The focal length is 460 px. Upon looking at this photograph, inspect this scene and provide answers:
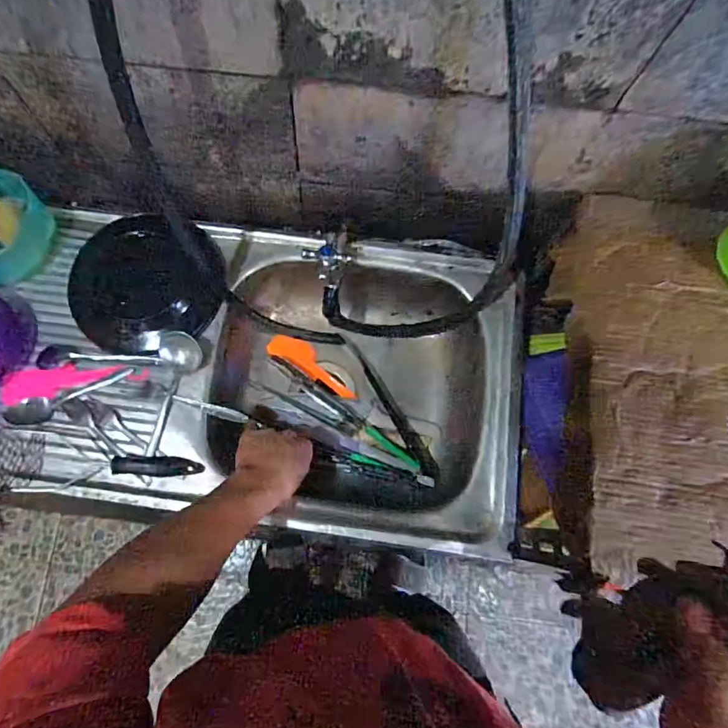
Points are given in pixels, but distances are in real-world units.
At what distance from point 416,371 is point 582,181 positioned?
0.34 m

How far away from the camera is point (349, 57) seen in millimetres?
426

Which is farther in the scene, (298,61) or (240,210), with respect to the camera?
(240,210)

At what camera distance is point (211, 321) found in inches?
24.92

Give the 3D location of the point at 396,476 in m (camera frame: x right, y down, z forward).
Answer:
(0.042, 0.161, 0.650)

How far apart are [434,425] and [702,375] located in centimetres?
33.1

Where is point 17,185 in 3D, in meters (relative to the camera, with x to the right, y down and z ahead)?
(-0.486, -0.247, 0.622)

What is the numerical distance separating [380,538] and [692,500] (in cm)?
31.9

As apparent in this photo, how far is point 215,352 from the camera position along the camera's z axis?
24.81 inches

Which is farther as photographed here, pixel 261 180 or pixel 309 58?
pixel 261 180

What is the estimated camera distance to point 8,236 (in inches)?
24.69

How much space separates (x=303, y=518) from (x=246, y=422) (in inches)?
5.80

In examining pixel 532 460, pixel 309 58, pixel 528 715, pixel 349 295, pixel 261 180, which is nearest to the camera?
pixel 309 58

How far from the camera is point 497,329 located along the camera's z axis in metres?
0.66

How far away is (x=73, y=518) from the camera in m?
1.20

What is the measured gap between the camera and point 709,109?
17.93 inches

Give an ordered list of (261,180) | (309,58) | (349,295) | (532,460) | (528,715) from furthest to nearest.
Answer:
(528,715), (349,295), (532,460), (261,180), (309,58)

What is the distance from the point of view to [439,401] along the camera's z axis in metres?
0.73

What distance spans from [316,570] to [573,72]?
0.56 meters

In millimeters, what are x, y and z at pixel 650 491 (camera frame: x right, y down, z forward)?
(262, 121, 451)

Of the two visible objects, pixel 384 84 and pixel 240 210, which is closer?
pixel 384 84

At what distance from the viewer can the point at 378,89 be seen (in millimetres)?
458

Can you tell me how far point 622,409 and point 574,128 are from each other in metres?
0.28
